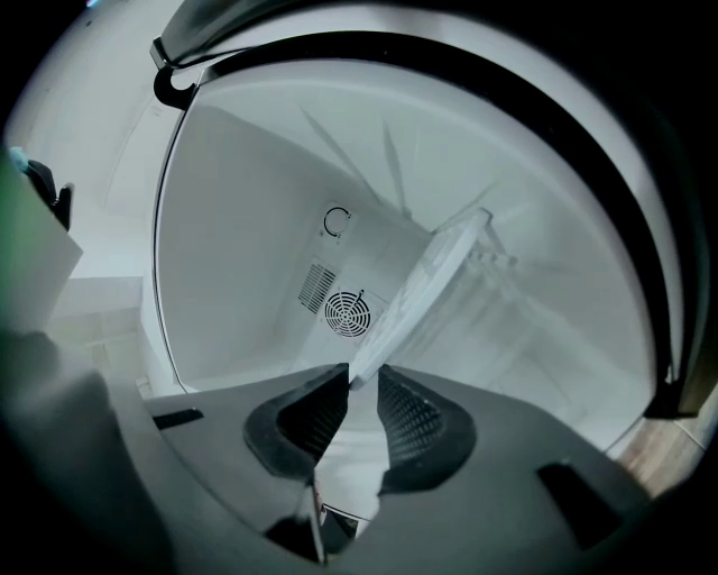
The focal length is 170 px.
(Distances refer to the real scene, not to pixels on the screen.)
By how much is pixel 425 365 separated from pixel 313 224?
0.304 m

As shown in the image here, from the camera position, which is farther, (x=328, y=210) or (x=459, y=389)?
(x=328, y=210)

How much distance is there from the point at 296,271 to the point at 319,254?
0.181 feet

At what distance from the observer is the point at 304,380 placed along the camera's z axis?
0.080m

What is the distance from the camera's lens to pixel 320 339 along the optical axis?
1.028ft

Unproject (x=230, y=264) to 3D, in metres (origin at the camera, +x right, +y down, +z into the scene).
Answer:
(-0.153, -0.024, 0.172)

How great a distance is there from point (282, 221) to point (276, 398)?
206mm

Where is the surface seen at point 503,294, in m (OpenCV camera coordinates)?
(0.215, 0.015, 0.208)

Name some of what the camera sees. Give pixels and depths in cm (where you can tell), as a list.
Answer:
- shelf (433,276)
- fan (349,315): 27.6 cm

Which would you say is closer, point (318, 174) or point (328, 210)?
point (318, 174)

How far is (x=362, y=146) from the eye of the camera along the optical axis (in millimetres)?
69

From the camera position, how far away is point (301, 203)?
21.1cm

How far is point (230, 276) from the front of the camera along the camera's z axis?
0.596ft

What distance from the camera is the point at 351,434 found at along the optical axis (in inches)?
11.20

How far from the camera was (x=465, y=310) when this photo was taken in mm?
232

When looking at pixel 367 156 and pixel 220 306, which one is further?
pixel 220 306

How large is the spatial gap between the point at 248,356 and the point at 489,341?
43.6cm

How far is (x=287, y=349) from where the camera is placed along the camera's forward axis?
1.112 feet
